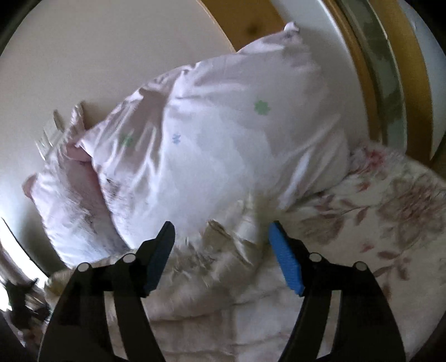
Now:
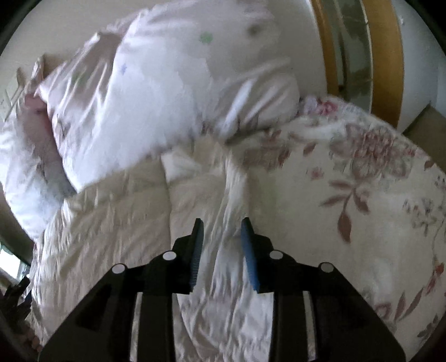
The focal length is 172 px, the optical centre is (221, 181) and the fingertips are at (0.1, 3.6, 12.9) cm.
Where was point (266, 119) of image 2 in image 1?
[322, 185]
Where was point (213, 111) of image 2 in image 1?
[274, 187]
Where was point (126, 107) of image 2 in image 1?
[185, 181]
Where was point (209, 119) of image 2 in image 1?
[270, 195]
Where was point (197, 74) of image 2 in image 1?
[258, 151]
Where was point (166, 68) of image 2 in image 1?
[224, 143]
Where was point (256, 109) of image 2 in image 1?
[314, 179]
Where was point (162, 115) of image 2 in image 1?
[223, 193]
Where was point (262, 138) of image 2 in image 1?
[317, 205]
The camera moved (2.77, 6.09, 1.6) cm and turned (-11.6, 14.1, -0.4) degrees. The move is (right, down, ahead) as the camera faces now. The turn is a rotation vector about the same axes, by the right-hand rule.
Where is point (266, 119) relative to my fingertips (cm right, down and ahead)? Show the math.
In image 1: (322, 185)
Lens distortion: too large to triangulate
Depth by eye: about 28.1 cm
Right of the camera: about 7.9 cm
Down from the camera: about -11.0 cm
Offset = (right, down, depth) - fingertips = (7.9, -11.0, 28.1) - (0.1, 3.6, 12.9) = (7.8, -14.6, 15.2) cm
Would the fingertips close on that exact spot? no
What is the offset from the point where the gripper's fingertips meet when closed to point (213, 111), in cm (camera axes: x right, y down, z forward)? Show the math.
In image 1: (274, 187)
Lens distortion: too large to triangulate
Depth by eye: about 23.6 cm
Right of the camera: about -1.2 cm
Down from the camera: about -10.3 cm
Offset = (right, down, depth) - fingertips = (-1.2, -10.3, 23.6) - (0.1, 3.6, 12.9) = (-1.3, -13.9, 10.7) cm
Would the fingertips close on that exact spot? no
